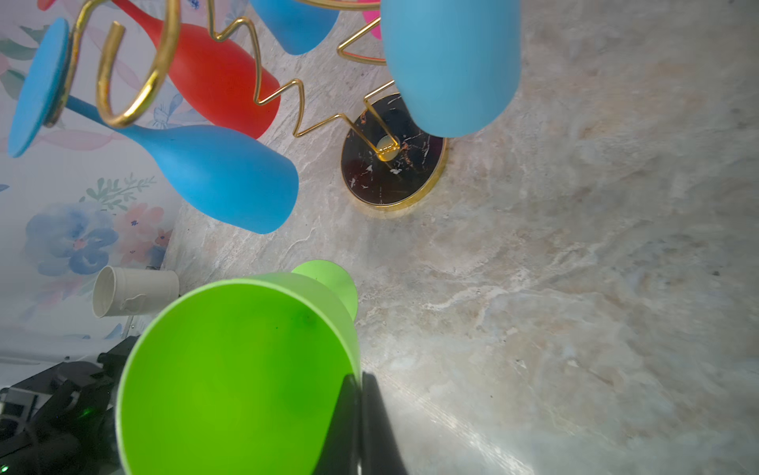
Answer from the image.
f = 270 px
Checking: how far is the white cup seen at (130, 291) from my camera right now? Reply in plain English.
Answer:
The distance from the camera to the white cup seen at (130, 291) is 50.7 centimetres.
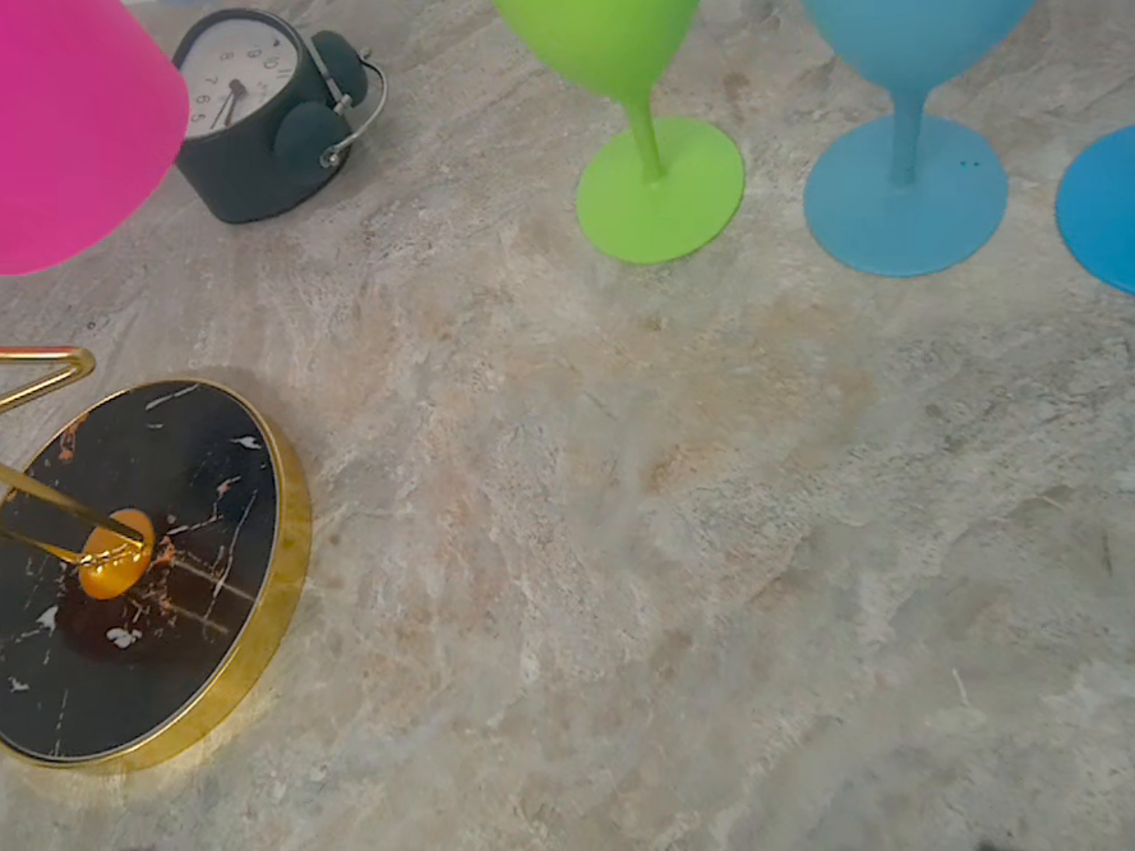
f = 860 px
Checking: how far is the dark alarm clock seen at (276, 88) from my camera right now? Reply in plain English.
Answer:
The distance from the camera to the dark alarm clock seen at (276, 88) is 40.4 centimetres.
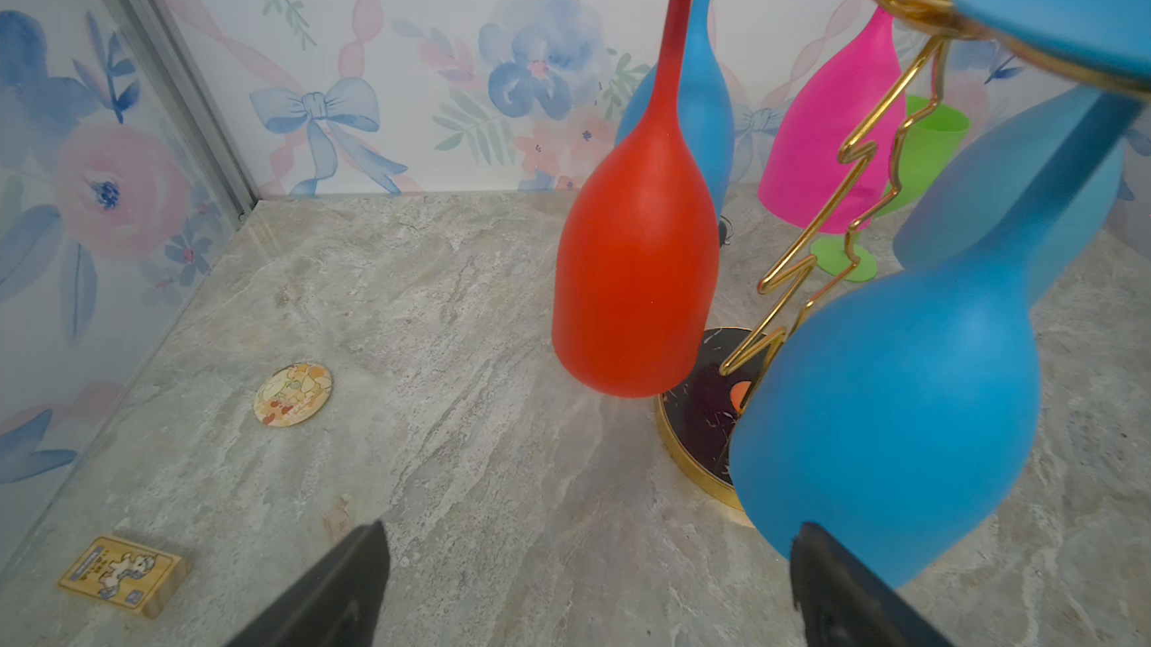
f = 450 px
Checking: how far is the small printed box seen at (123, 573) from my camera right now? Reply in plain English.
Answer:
The distance from the camera to the small printed box seen at (123, 573) is 27.1 centimetres.
